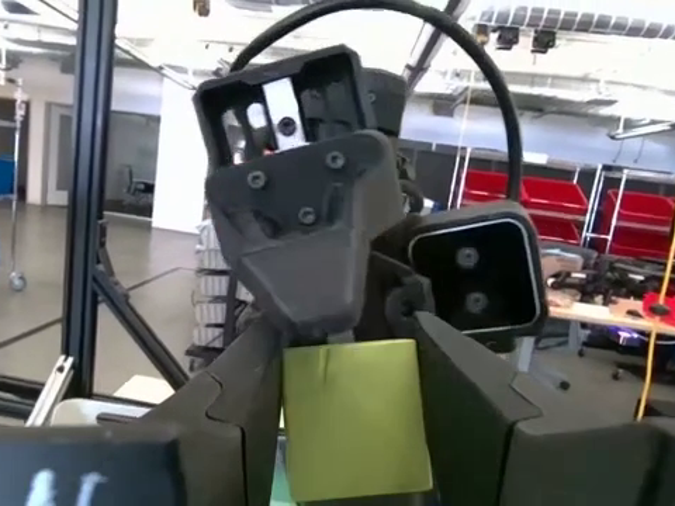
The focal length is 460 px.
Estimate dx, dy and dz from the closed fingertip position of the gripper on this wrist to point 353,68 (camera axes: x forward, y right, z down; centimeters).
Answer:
(4.8, 0.5, -8.3)

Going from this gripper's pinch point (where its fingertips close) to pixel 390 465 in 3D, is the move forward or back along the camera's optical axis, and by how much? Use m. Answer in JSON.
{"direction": "back", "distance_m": 0.023}

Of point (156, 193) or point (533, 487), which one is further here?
point (156, 193)

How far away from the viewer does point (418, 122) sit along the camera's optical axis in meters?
4.26

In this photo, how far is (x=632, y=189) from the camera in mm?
4167

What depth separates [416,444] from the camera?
0.288ft

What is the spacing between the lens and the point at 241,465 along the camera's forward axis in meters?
0.06

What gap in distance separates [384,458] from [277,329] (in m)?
0.03

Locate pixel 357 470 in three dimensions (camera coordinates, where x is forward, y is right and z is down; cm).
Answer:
(8.6, 0.4, 4.1)

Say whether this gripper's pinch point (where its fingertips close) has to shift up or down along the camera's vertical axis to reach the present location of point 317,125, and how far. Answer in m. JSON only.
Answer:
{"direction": "up", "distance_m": 0.064}

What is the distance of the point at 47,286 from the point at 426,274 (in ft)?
12.49

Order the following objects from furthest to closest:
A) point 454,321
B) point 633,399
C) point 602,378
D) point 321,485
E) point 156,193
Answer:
point 156,193
point 602,378
point 633,399
point 454,321
point 321,485

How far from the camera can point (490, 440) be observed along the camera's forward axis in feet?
0.22

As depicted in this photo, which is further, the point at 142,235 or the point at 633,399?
the point at 142,235

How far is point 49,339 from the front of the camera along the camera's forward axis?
2480mm

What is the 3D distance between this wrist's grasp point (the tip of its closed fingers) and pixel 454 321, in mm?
90

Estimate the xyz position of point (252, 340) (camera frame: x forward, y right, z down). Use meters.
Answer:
(0.087, -0.017, 0.017)

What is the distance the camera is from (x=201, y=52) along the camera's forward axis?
4.45m

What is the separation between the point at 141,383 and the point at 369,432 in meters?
0.77

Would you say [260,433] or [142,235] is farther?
[142,235]

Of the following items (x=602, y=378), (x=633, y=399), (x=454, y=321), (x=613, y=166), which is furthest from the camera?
(x=613, y=166)

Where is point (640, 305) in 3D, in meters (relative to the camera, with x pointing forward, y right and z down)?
(2.450, 1.540, 0.270)

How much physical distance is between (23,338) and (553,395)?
3.04 meters

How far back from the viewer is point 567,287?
91.95 inches

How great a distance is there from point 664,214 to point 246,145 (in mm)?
4385

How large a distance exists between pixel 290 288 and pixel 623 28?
4.09 meters

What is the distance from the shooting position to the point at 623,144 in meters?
4.26
